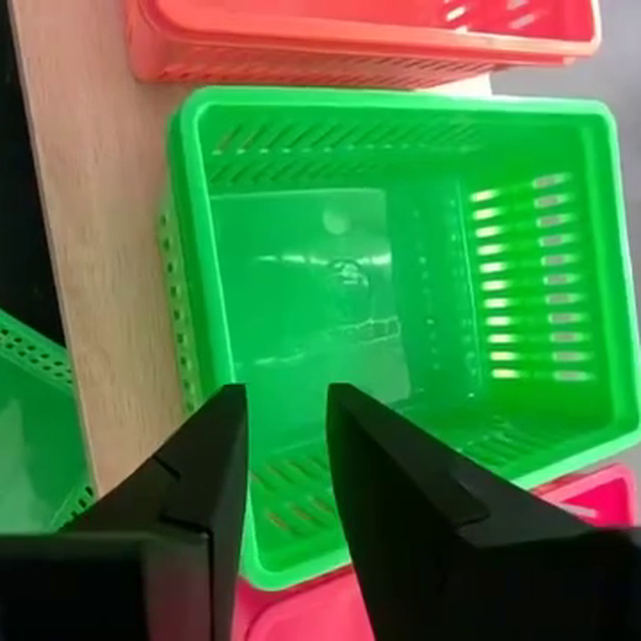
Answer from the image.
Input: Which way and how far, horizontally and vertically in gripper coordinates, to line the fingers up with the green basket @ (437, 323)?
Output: Move 6.5 centimetres right and 3.0 centimetres down.
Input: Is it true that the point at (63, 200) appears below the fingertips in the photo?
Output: No.
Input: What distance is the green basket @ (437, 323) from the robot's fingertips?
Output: About 14.5 centimetres from the green basket @ (437, 323).
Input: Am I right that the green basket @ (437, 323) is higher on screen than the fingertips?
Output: Yes.
